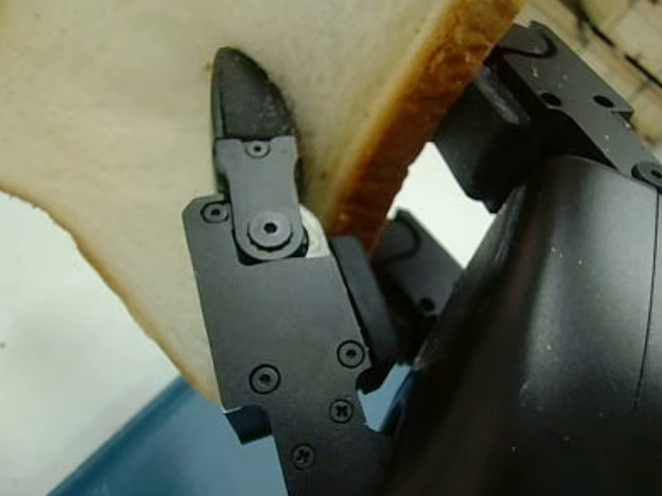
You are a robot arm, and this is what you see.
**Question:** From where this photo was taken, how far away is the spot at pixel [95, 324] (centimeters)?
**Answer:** 23 cm

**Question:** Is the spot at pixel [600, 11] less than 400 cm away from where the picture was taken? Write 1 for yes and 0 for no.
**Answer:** 1

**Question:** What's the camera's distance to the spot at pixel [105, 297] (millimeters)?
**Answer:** 243 mm

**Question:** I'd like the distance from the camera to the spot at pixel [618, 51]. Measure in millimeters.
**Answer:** 2946 mm

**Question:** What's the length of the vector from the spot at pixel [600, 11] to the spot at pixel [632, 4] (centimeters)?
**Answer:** 17 cm

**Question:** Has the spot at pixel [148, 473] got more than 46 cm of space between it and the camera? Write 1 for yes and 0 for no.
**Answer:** 0

